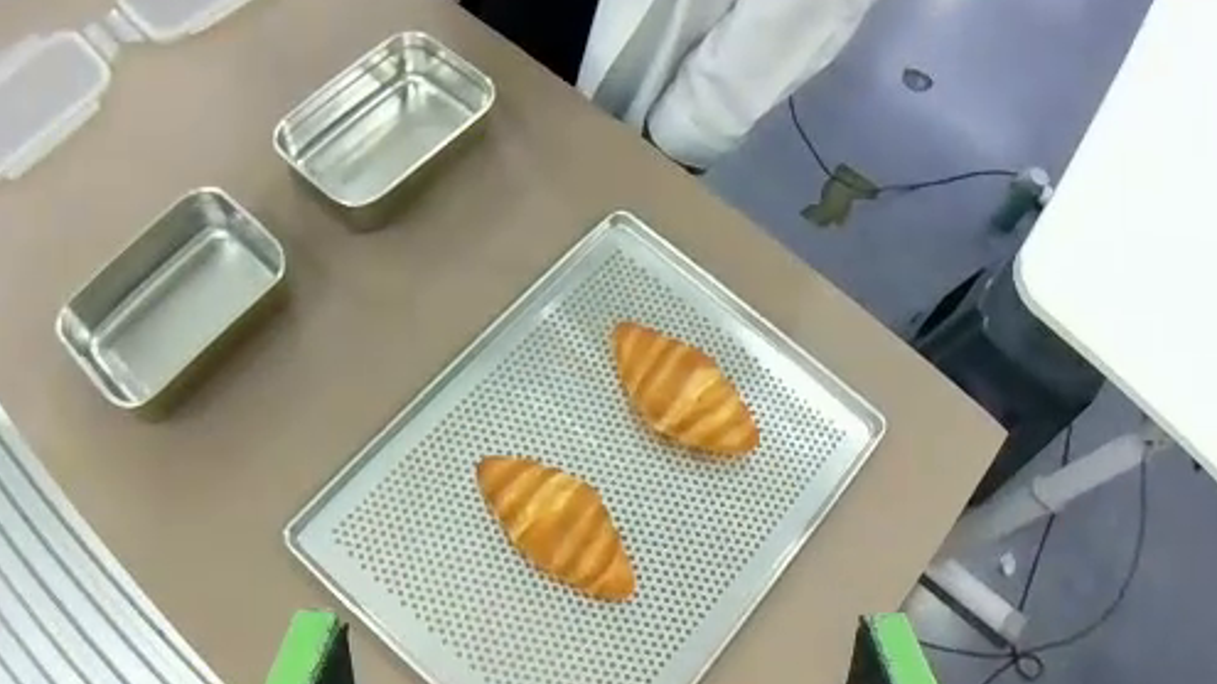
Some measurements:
To fit around the bread at column 556, row 517, the fingers should spread 7cm.
Going straight from the bread at column 556, row 517 to the perforated tray at column 566, row 677 covers 12cm.
End to end, the bread at column 556, row 517 spans about 15cm.
The perforated tray has a depth from the camera of 64cm.
